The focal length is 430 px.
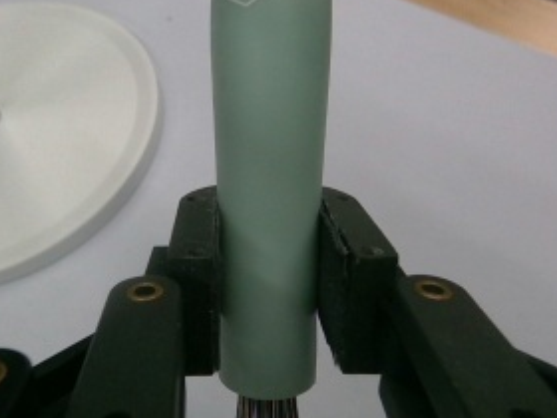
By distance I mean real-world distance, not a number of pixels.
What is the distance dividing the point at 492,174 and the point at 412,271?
7.5 cm

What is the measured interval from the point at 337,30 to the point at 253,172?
0.792 feet

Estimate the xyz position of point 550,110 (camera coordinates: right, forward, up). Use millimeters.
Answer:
(156, 263, 57)

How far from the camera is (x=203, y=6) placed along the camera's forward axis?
0.305 metres

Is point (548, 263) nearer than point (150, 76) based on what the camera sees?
Yes

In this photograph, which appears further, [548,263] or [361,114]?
[361,114]

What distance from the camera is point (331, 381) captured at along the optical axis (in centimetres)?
18.9

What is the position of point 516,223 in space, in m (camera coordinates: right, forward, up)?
(0.118, 0.227, -0.008)

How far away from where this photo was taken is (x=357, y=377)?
0.190m

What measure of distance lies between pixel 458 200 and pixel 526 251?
39mm

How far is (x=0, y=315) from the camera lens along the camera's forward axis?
0.649 feet

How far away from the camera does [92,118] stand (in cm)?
24.1

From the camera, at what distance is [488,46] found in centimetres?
28.7

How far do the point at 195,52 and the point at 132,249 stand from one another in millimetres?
143

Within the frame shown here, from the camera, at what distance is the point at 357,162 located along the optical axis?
0.798ft

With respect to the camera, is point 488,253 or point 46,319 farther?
point 488,253

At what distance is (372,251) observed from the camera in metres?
0.078

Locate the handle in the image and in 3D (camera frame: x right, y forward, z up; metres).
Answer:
(269, 172), at (-0.002, 0.084, 0.007)
